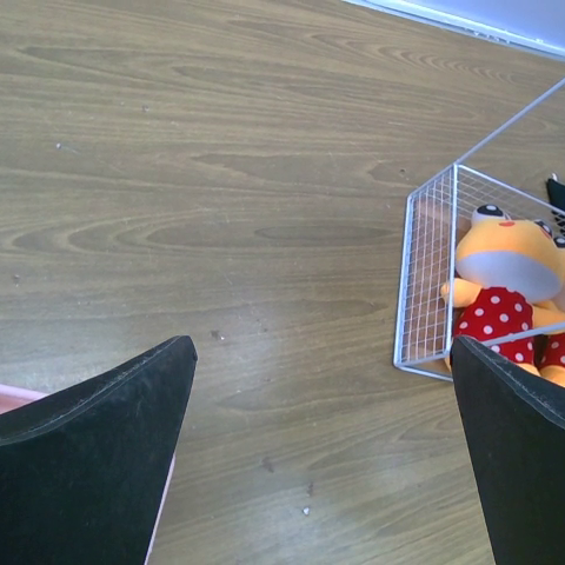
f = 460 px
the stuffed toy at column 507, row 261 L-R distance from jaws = Right: 17 centimeters.
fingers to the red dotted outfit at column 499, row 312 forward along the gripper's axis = 19 centimeters.
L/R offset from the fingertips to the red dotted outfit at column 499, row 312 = Right: 16 centimeters.
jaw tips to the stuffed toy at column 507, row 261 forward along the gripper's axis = 23 centimeters.
